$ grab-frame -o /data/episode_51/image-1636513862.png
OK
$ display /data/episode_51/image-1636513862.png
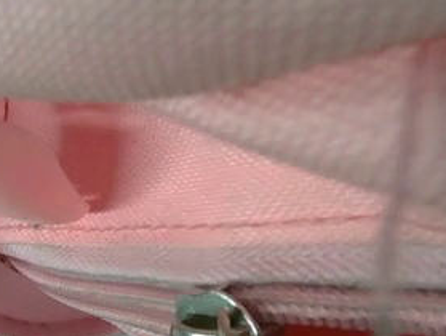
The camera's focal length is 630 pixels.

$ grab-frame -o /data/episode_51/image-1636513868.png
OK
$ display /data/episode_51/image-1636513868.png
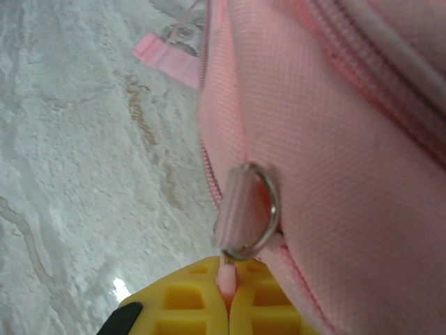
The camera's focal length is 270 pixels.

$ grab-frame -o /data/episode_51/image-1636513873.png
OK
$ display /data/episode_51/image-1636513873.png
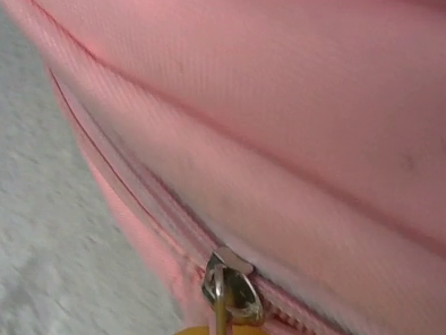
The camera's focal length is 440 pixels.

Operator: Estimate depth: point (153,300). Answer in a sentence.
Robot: The distance from the camera to point (153,300) is 18.1 cm.
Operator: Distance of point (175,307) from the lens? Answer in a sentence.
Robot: From the viewpoint of this photo, point (175,307) is 17.8 cm away.
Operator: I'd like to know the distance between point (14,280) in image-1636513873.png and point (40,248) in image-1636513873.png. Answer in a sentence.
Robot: As the crow flies, point (14,280) in image-1636513873.png to point (40,248) in image-1636513873.png is 1.8 cm.
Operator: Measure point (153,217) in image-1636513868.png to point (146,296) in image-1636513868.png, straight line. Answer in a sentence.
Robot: A string stretched from point (153,217) in image-1636513868.png to point (146,296) in image-1636513868.png would measure 12.7 cm.
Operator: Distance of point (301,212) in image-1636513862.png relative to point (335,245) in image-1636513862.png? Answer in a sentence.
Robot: Point (335,245) in image-1636513862.png and point (301,212) in image-1636513862.png sit about 0.5 cm from each other.
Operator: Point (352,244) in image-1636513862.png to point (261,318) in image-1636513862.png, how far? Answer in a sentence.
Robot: Measured point to point, point (352,244) in image-1636513862.png and point (261,318) in image-1636513862.png are 1.7 cm apart.
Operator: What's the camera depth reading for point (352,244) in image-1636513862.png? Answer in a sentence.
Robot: Relative to the camera, point (352,244) in image-1636513862.png sits at a depth of 6.3 cm.
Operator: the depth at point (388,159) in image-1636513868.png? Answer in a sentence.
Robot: The depth of point (388,159) in image-1636513868.png is 6.0 cm.
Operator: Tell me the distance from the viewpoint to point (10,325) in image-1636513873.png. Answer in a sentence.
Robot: Measured from the camera, point (10,325) in image-1636513873.png is 18.6 cm away.
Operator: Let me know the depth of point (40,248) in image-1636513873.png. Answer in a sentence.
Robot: By my estimate, point (40,248) in image-1636513873.png is 19.6 cm from the camera.
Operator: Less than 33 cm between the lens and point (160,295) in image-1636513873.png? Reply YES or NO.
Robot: YES
